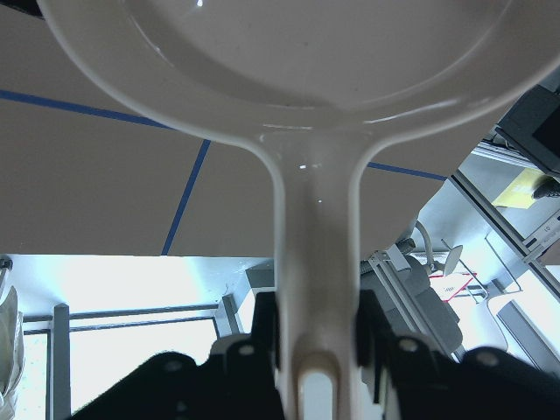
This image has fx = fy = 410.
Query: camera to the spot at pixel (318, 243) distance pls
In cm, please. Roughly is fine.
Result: 14 centimeters.
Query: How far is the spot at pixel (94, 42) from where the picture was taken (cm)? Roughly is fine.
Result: 15 centimeters.
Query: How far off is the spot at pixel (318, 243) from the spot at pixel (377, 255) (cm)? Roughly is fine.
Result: 81 centimeters.
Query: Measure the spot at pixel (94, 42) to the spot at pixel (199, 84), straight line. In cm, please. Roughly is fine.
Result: 4 centimeters.
